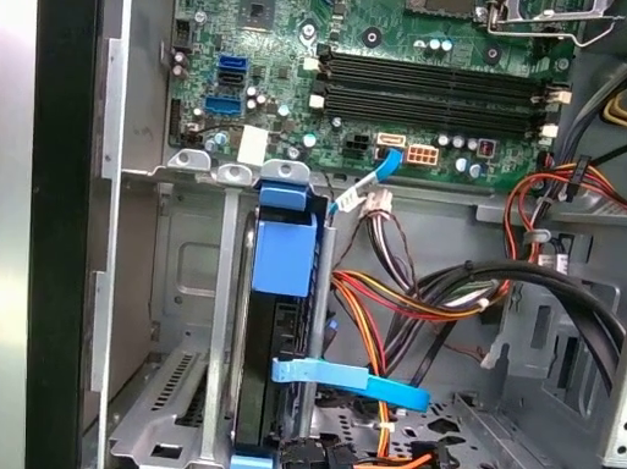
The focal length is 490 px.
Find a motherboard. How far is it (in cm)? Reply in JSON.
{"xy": [344, 76], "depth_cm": 29.7}
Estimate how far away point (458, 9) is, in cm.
29.4
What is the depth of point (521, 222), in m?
0.320
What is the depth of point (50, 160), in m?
0.157
